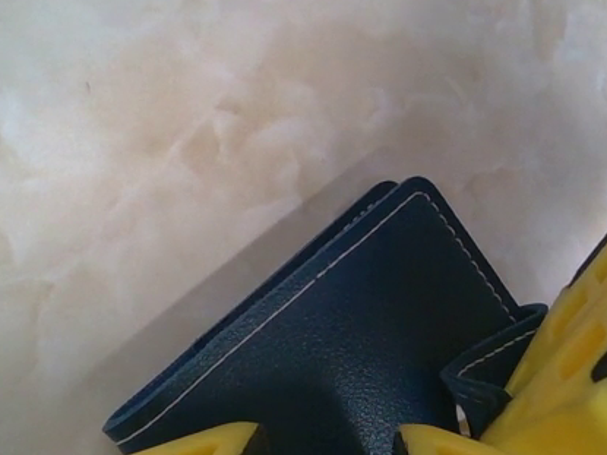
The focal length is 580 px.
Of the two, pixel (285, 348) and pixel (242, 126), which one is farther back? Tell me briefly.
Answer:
When pixel (285, 348) and pixel (242, 126) are compared by camera distance, the farther is pixel (242, 126).
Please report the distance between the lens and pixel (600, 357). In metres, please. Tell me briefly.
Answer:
Looking through the camera, pixel (600, 357) is about 0.075 meters away.
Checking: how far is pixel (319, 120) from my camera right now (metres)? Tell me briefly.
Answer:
Relative to the camera, pixel (319, 120) sits at a depth of 0.129 meters.
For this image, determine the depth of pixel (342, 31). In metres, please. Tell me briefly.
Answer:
Pixel (342, 31) sits 0.138 meters from the camera.
